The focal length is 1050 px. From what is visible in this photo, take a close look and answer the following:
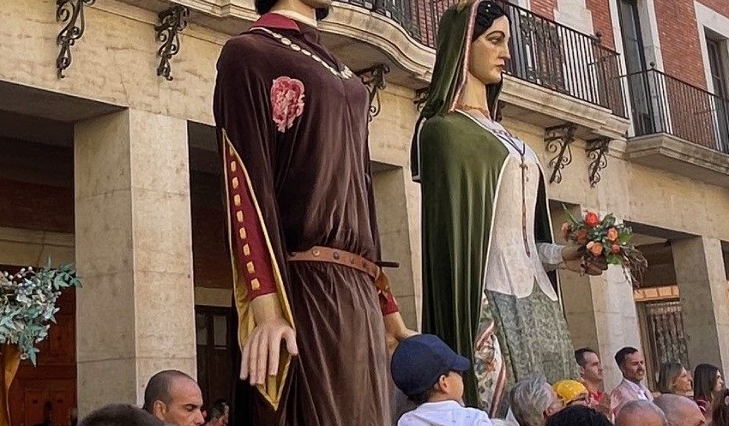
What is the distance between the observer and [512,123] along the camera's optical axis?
11919mm

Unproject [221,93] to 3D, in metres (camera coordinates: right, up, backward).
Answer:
(-0.46, 0.39, -3.35)

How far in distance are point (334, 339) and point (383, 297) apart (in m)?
0.53

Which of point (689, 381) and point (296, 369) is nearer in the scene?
point (296, 369)

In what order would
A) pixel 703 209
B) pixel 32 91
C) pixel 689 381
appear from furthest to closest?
pixel 703 209 → pixel 689 381 → pixel 32 91

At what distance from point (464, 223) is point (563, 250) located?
0.74 meters

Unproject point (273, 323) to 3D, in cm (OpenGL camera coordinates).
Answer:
(-26, -31, -295)

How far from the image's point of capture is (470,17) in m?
4.30

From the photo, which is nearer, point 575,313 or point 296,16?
point 296,16

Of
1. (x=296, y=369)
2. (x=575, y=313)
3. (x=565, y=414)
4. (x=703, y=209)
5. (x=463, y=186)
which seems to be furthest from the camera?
(x=703, y=209)

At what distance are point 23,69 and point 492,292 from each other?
14.2ft

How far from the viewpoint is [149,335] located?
741 centimetres

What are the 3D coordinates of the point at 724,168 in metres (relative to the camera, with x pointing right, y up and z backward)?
(4.65, 0.59, -14.94)

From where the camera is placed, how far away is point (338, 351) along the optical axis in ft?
10.3

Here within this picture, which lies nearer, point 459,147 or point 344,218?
point 344,218

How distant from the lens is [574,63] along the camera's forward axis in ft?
43.4

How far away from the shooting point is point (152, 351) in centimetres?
737

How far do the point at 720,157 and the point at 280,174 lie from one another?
12406mm

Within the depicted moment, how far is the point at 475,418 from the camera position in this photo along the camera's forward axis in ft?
9.42

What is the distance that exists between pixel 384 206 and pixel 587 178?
12.0 feet

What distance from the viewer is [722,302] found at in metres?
14.7

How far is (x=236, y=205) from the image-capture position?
10.3 ft

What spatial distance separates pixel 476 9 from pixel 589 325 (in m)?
8.70
